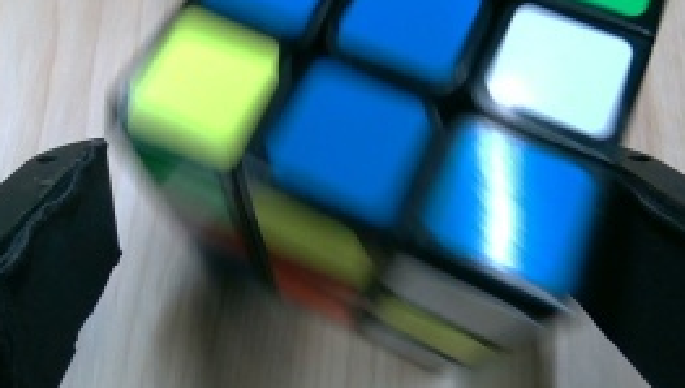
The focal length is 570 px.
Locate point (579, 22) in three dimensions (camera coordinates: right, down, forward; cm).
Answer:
(3.3, -2.4, 8.1)

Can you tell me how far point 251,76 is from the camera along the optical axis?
6.7cm

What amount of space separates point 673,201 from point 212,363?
0.080 m

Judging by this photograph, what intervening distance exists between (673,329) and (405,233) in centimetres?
3.5

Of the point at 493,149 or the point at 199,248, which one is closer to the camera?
the point at 493,149

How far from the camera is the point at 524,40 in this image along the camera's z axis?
0.079 m

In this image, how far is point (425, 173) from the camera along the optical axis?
6.7 centimetres

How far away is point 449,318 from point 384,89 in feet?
0.109

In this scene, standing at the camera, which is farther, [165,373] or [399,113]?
[165,373]

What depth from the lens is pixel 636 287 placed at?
77mm

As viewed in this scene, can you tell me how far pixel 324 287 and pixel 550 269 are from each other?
1.62 inches

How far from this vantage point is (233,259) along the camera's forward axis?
0.346 feet

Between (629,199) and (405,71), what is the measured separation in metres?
0.033

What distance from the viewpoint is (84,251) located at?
0.253 feet

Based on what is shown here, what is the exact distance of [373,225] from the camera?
6.7cm

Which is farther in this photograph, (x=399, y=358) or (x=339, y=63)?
(x=399, y=358)

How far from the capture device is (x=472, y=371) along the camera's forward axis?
0.355 feet

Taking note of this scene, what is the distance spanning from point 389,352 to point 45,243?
6.7 centimetres

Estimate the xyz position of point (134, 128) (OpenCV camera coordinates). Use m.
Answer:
(-0.025, -0.008, 0.065)

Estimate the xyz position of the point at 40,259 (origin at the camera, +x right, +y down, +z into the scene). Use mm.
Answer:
(-37, 8, 65)

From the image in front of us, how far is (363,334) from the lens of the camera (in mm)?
109
